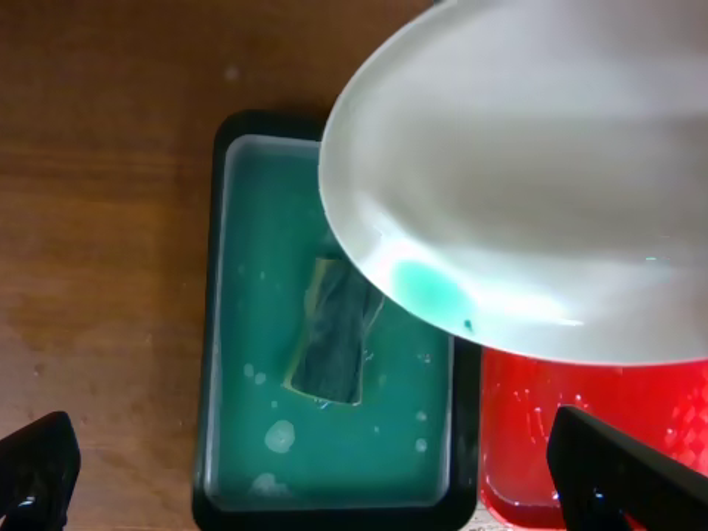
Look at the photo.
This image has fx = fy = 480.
Which direction, left or right, aligns the end effector with the sponge? -> Right
What is the fingertip distance to the basin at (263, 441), in inches? Roughly is fine. -> 10 in
Question for the scene: gripper goes 5 in ahead in its facing direction — is the sponge still beyond it? -> Yes
